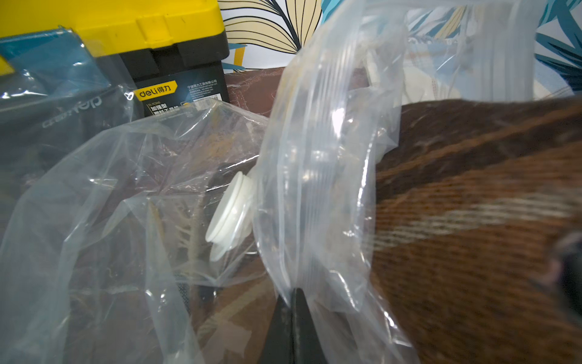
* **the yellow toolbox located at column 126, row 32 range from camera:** 21.4cm
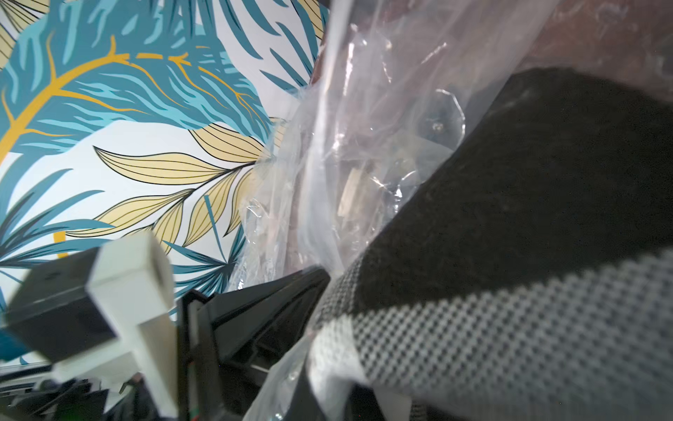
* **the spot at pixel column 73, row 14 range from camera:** 36.3cm
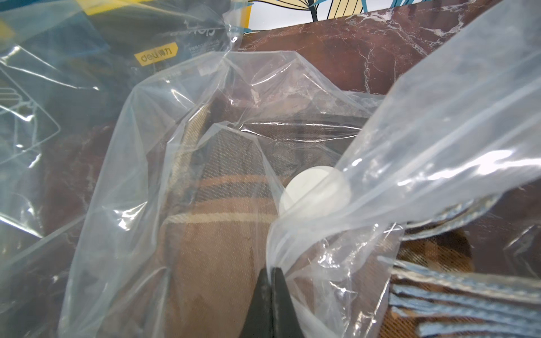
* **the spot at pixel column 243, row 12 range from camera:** 37.5cm
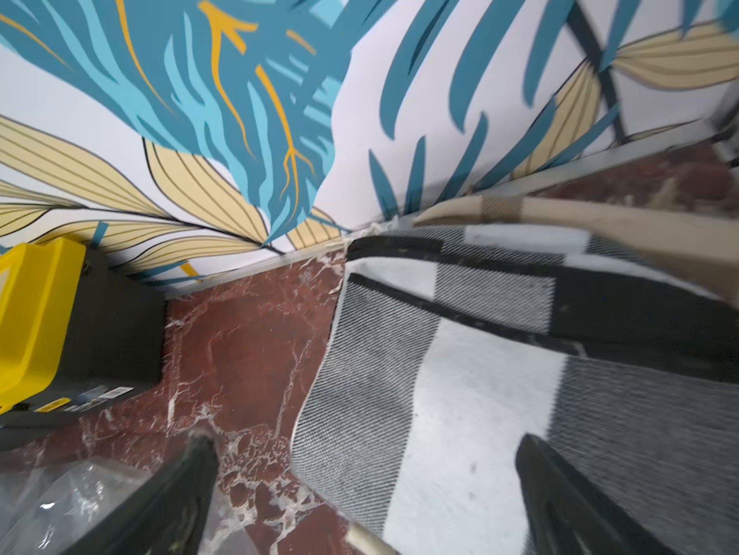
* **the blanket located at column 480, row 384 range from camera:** 18.7cm
